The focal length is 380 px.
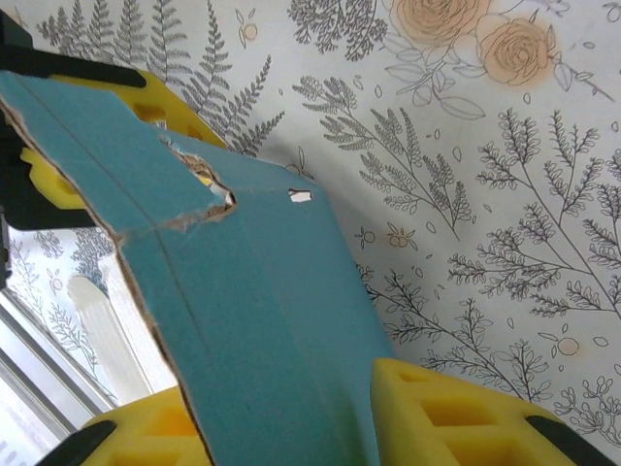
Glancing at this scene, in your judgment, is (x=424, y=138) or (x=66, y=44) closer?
(x=424, y=138)

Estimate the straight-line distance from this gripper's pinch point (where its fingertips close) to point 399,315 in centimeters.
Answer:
11.4

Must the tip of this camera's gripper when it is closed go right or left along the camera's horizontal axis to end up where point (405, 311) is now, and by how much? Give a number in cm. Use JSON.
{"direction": "right", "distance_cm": 4.6}

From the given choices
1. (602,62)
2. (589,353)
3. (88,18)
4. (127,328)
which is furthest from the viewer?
(127,328)

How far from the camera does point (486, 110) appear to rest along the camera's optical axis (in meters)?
0.171

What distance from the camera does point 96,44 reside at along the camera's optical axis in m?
0.212

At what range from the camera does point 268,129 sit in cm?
19.7

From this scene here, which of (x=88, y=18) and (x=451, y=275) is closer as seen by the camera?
(x=451, y=275)

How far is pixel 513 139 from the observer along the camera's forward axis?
17.0 centimetres

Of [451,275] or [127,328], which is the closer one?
[451,275]

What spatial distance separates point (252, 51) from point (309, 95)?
0.122 feet

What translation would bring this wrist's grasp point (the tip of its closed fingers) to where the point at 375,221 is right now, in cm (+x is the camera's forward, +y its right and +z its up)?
(9.9, 3.0, 4.1)

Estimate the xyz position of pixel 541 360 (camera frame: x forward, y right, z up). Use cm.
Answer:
(18.5, 11.3, -6.3)

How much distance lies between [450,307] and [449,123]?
9.0cm

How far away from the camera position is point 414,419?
6.3 cm

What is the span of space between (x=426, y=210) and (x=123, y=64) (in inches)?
7.22

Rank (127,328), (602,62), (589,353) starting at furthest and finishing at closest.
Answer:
(127,328) > (589,353) > (602,62)

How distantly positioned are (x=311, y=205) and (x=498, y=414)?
10.9 cm

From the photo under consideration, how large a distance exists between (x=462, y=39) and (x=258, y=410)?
0.573ft

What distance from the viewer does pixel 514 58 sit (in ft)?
0.540

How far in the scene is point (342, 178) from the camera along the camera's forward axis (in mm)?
192

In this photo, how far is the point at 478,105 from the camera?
17.1 centimetres

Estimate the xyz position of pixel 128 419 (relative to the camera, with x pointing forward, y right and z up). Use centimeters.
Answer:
(6.4, -3.1, -3.2)

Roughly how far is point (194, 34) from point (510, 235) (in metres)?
0.189

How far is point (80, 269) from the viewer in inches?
9.59

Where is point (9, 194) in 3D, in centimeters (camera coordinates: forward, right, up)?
(11.0, -8.9, 1.1)

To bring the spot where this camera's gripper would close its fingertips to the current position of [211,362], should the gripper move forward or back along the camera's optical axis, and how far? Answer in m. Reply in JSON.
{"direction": "back", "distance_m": 0.037}
